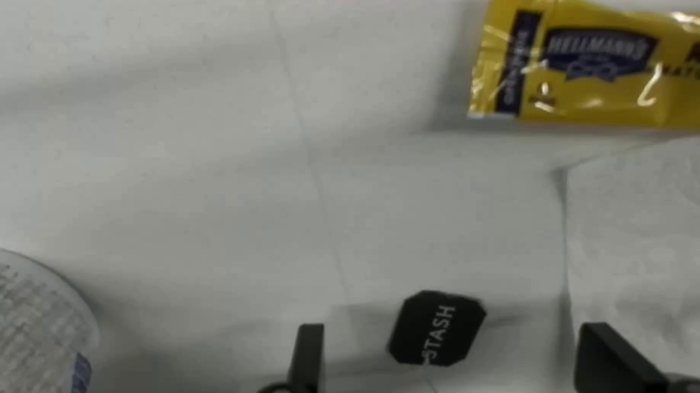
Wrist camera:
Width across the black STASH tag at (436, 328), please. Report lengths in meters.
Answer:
0.029 meters.
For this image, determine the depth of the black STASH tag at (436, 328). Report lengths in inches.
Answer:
7.5 inches.
